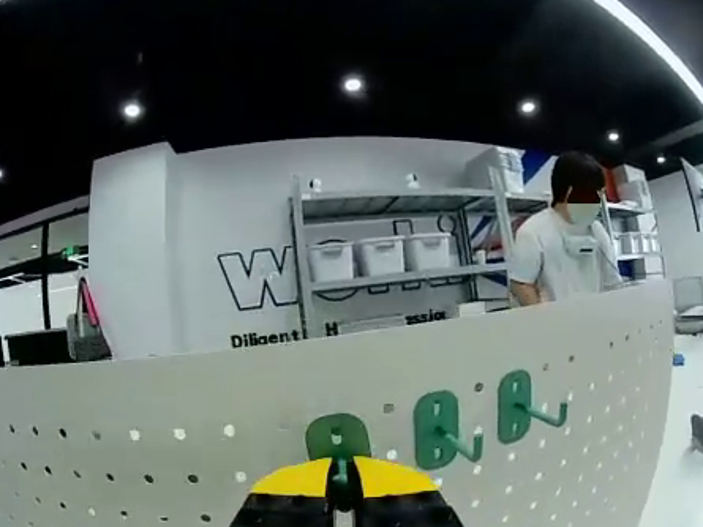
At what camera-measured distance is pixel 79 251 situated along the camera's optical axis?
254.9 cm

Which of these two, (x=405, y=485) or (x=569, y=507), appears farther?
(x=569, y=507)

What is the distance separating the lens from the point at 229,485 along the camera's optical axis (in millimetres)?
129

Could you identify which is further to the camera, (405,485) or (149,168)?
(149,168)

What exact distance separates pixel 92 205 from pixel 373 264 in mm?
2246

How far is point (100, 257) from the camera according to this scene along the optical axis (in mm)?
2003

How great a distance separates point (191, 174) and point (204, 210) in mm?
366

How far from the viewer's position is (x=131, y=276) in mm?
2040

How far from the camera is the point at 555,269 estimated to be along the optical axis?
1.202 metres

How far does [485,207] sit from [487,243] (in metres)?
0.349

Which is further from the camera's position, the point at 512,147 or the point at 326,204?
the point at 512,147

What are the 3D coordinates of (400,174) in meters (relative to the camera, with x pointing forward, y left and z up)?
(2.898, -0.438, 0.802)

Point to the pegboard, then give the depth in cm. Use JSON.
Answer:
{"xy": [108, 485], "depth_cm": 11.3}

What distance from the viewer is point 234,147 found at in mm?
2632

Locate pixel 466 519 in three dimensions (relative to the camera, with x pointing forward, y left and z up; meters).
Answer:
(0.150, -0.073, -0.152)

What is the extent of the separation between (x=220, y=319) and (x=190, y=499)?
2473 mm

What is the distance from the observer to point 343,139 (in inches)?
112.14

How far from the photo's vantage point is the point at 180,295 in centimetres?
233.7
